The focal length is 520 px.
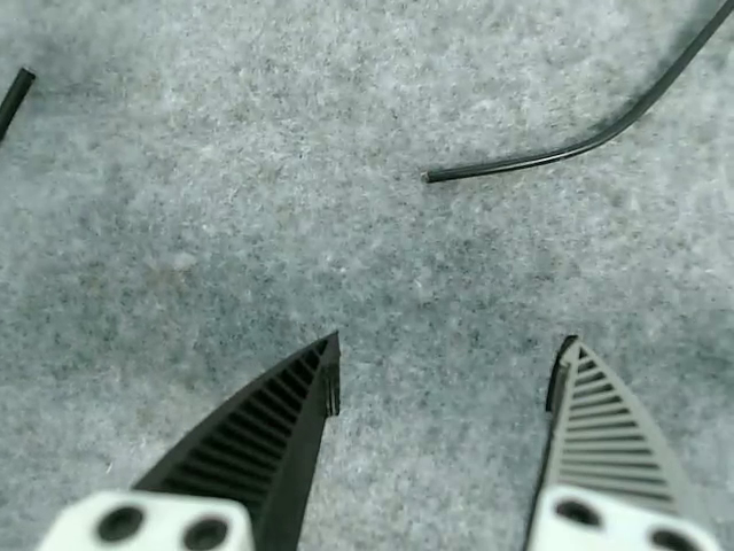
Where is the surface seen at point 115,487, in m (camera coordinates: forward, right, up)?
(0.162, -0.078, -0.066)

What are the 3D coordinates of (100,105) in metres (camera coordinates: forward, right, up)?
(0.172, -0.088, 0.056)

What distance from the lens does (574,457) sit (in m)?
0.09

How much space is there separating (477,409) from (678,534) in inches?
3.40

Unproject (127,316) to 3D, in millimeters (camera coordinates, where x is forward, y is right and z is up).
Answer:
(166, -76, -13)

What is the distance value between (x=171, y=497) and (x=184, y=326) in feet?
0.31

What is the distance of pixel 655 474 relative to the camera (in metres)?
0.08

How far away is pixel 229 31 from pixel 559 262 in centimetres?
12.9

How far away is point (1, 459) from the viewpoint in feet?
0.54

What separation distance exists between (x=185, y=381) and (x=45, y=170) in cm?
8.4

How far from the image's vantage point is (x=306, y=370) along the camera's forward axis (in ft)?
0.38

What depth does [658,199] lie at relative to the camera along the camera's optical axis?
0.513 feet

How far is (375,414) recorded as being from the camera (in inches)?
6.14

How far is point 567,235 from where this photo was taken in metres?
0.16

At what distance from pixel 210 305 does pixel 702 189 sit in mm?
154

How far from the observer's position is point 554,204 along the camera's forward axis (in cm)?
15.8

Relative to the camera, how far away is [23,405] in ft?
0.55

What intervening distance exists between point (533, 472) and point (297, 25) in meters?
0.16
